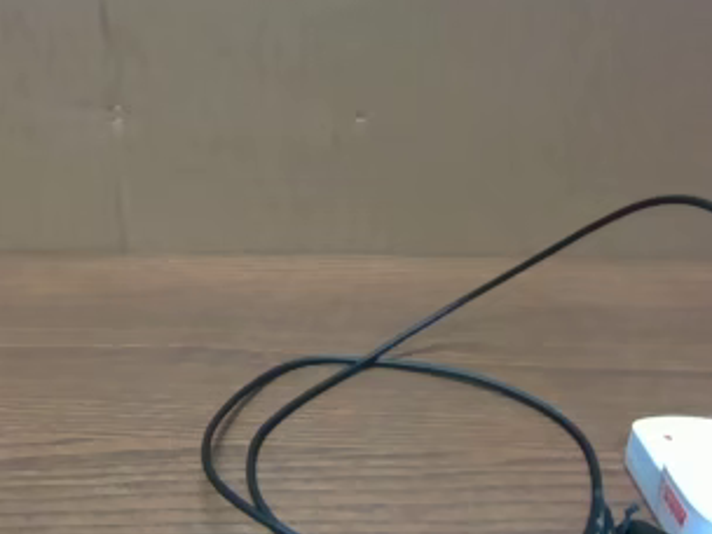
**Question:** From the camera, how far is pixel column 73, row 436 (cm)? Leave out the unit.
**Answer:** 39.4

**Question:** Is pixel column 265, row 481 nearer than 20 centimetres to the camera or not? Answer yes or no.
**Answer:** No.

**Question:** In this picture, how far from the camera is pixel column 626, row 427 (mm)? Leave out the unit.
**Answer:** 430

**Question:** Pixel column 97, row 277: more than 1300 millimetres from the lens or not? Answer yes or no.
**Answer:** No.

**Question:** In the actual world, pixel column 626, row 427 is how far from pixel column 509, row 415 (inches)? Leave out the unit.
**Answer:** 2.4

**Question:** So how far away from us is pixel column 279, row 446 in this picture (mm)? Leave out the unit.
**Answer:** 400

